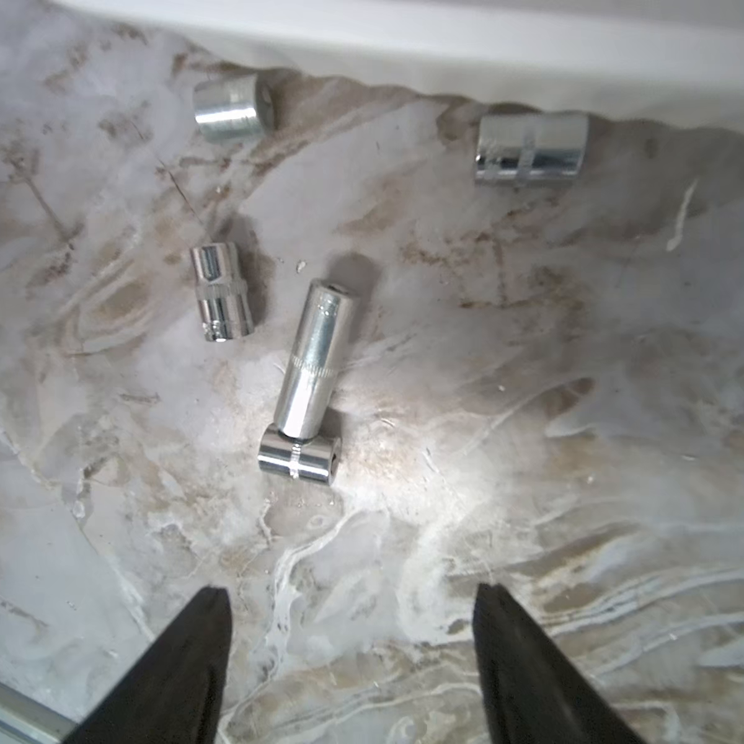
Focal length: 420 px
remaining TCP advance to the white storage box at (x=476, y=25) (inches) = 0.4
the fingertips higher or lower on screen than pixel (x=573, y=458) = lower
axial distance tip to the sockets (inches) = 2.6
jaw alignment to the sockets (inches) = left: 1.7, up: 1.8
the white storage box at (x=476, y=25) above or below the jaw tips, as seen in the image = above
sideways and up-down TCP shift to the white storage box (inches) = right: 0.7, up: 4.0
